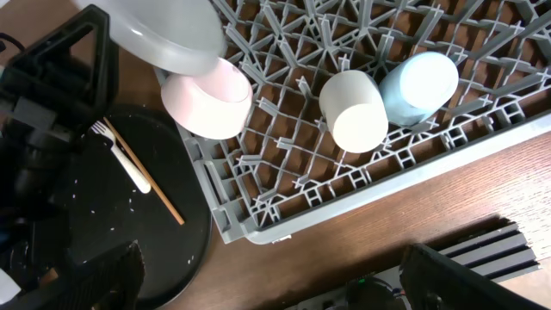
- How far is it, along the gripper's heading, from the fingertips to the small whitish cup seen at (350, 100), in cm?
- 21.5 centimetres
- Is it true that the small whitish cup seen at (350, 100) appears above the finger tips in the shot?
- yes
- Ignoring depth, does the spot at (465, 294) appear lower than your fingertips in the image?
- yes
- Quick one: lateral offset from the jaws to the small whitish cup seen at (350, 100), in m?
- 0.079 metres right
